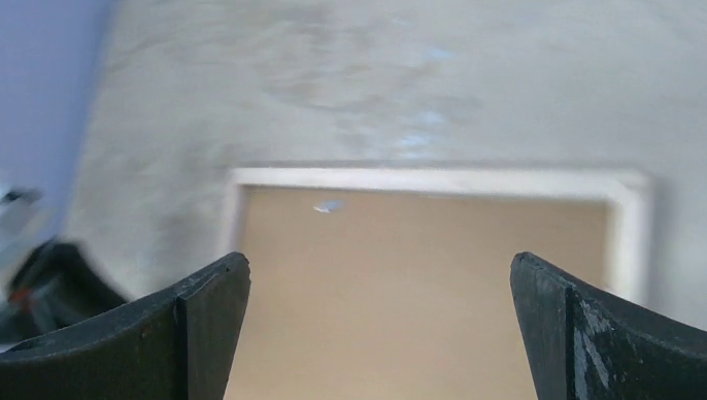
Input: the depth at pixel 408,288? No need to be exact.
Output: 31 cm
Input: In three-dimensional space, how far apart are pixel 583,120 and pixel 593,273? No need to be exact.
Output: 9 cm
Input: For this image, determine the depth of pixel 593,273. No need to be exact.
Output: 25 cm
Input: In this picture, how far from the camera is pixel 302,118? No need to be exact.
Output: 41 cm
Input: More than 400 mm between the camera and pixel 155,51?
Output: yes
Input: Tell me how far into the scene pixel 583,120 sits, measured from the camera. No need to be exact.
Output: 27 cm
